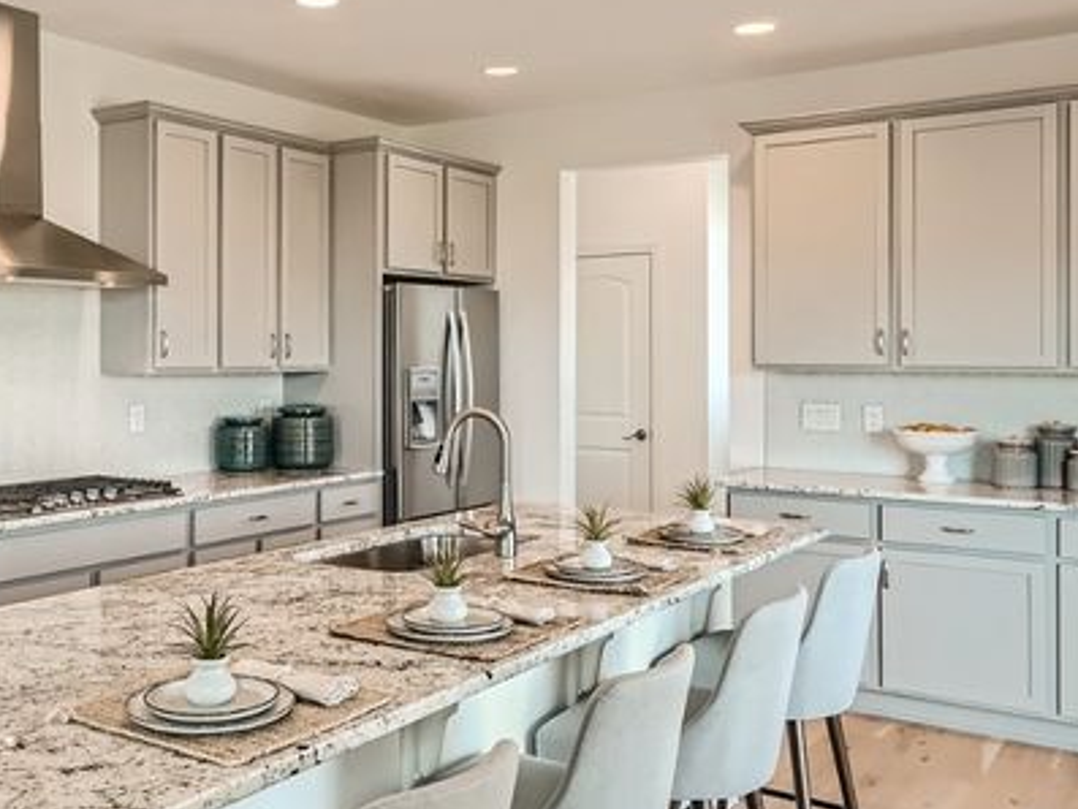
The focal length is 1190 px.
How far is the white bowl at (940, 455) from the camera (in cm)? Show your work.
Edge pixels: (891, 436), (979, 437)
Actual span ≈ 34.7 cm
Apparent span = √((979 − 891)² + (437 − 436)²) = 88 px
Depth = focal length × actual span ÷ apparent span = 1190 × 34.7 ÷ 88 = 469.2 cm
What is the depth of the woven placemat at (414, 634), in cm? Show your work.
Edge pixels: (331, 627), (546, 634)
Actual span ≈ 38.2 cm
Apparent span = √((546 − 331)² + (634 − 627)²) = 215 px
Depth = focal length × actual span ÷ apparent span = 1190 × 38.2 ÷ 215 = 211.4 cm
